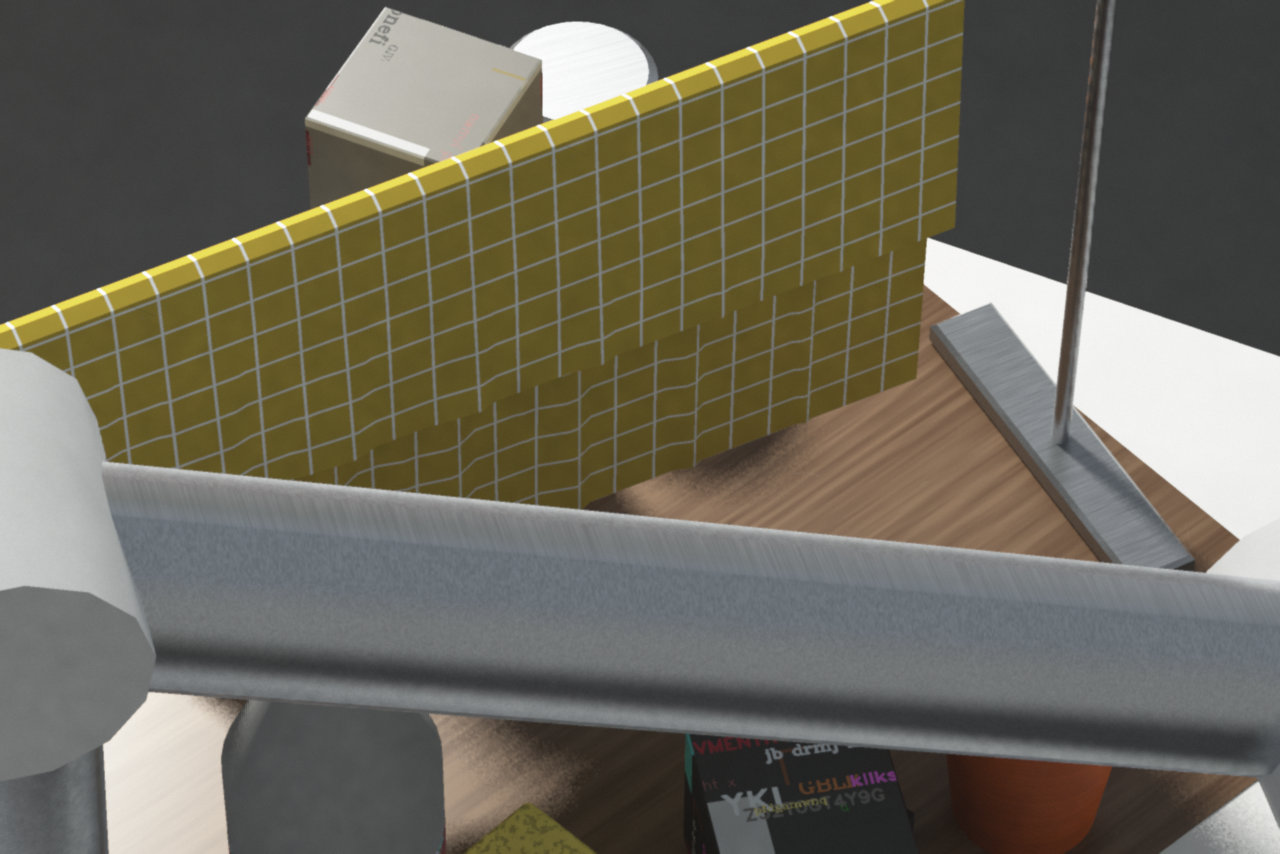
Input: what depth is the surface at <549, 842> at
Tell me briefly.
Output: I'd estimate 1.84 metres.
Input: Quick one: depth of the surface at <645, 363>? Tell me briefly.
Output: I'd say 1.85 metres.
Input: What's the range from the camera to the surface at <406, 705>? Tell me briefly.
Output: The camera is 1.22 metres from the surface at <406, 705>.
